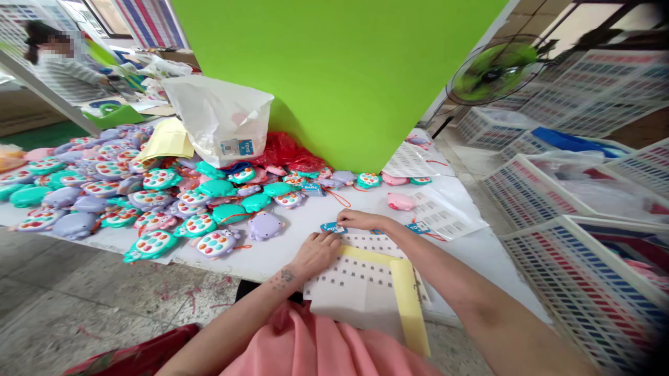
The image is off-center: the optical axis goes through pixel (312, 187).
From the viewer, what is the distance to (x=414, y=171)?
60.6cm

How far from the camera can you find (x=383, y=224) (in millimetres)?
355

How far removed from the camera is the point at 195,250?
0.40m

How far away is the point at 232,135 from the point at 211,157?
0.10 m

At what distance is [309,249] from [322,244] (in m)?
0.03

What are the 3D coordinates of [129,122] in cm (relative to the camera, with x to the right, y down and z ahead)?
(-97.8, -46.3, 87.2)

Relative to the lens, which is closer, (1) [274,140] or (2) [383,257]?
(2) [383,257]

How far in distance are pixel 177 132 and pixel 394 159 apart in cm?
77.4

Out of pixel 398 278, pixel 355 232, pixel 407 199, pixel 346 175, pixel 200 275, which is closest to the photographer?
pixel 398 278

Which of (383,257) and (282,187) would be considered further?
(282,187)

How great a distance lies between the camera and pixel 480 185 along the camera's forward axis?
1.73 metres

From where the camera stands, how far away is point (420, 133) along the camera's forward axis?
3.105 feet

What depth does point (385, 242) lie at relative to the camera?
429 mm

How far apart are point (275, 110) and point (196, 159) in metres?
0.31

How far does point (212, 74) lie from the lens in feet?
3.44

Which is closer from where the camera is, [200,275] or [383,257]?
[383,257]

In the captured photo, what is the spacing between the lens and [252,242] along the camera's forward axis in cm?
41.2

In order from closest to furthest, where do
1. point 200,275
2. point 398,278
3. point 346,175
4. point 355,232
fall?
point 398,278 → point 355,232 → point 346,175 → point 200,275

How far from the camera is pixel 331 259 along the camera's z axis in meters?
0.36

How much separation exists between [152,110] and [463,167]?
2984mm

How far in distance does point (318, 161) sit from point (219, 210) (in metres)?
0.37

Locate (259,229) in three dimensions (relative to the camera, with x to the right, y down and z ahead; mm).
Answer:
(-130, 144, 412)

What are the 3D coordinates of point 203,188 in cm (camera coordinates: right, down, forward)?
(-29.2, 0.4, 44.1)
